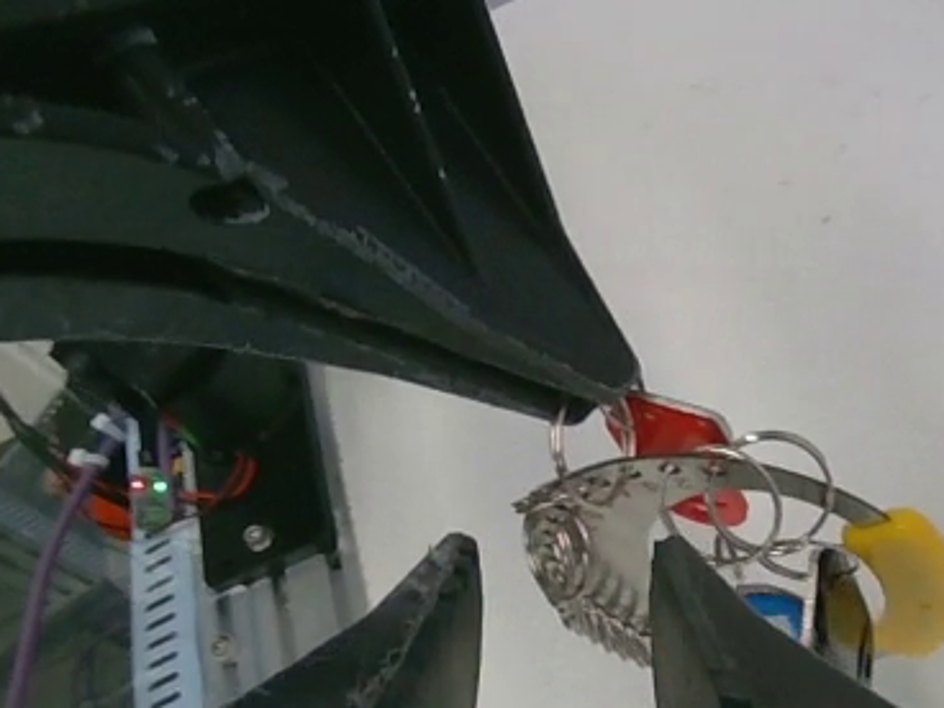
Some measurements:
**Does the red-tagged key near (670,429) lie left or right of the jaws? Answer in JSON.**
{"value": "right"}

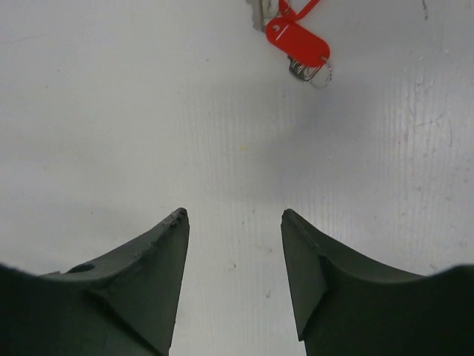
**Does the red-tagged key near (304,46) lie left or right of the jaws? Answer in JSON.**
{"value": "right"}

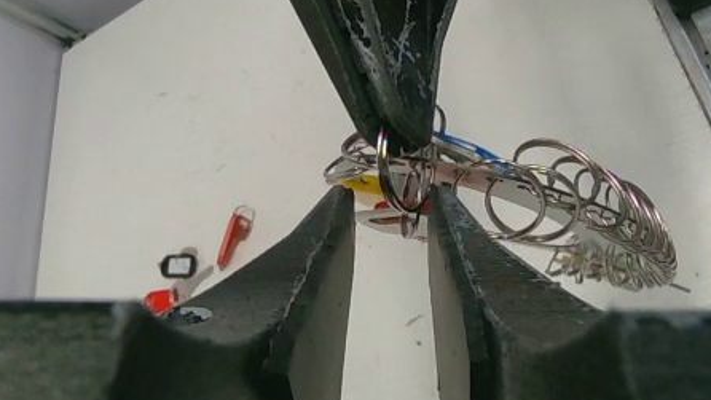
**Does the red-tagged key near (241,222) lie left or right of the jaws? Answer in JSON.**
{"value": "left"}

